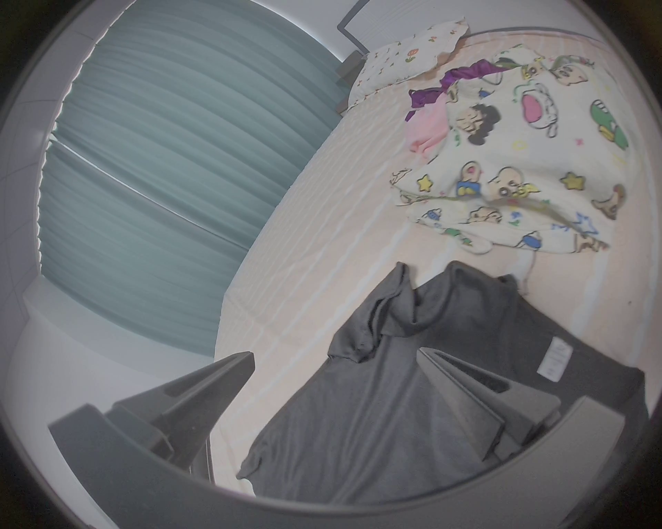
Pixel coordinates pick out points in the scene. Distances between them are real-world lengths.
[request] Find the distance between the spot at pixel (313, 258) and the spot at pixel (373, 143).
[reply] About 369 millimetres, straight-line.
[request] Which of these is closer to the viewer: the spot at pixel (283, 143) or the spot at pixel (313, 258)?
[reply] The spot at pixel (313, 258) sits closer.
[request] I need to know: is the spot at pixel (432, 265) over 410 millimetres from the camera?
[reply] No
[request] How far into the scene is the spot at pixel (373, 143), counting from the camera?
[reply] About 441 millimetres from the camera.
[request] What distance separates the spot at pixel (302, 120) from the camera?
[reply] Estimated at 1103 millimetres.
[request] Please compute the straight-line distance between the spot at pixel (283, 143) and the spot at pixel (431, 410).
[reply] Just about 1516 millimetres.
